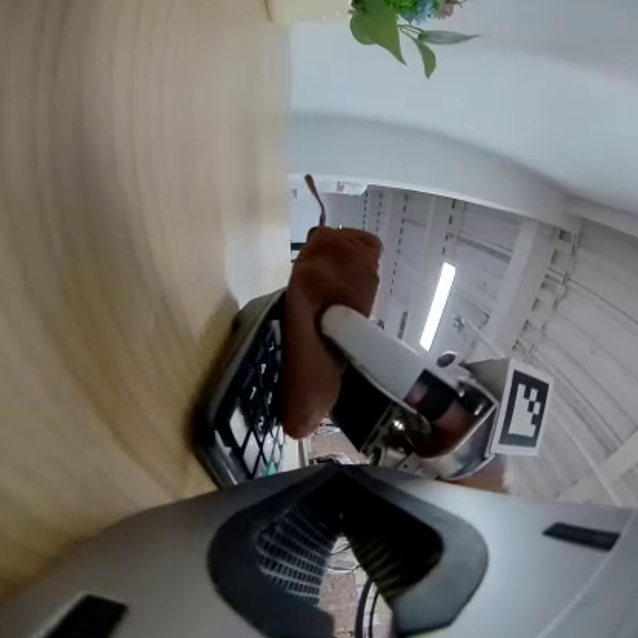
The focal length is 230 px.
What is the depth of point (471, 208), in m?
2.54
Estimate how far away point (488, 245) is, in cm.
237.5
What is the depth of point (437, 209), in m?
2.99
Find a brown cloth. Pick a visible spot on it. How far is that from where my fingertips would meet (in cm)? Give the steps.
Where the fingertips would meet: at (352, 456), depth ≈ 11.0 cm
Brown cloth: at (335, 271), depth ≈ 15.3 cm
Forward = object depth - fingertip depth = 15.3 - 11.0 = 4.3 cm
Right of the fingertips ≈ -0.8 cm
Down from the fingertips ≈ -10.7 cm
Distance = sqrt(forward^2 + right^2 + down^2) = sqrt(4.3^2 + (-0.8)^2 + (-10.7)^2) = 11.6 cm
